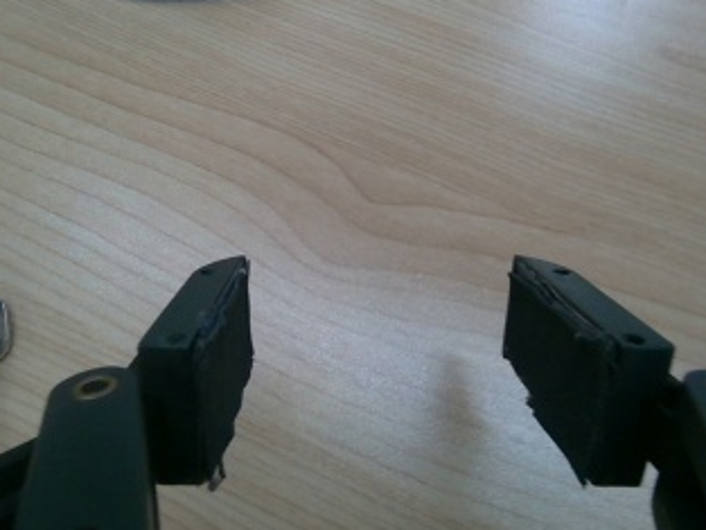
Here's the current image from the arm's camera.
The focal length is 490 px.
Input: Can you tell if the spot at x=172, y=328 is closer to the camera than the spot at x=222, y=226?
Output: Yes
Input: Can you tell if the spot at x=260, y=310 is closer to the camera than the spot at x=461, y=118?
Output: Yes
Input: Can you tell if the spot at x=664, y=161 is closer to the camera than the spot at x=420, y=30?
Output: Yes
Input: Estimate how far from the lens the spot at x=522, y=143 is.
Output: 16.5 centimeters
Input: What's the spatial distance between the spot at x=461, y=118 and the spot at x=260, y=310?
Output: 9.4 centimeters
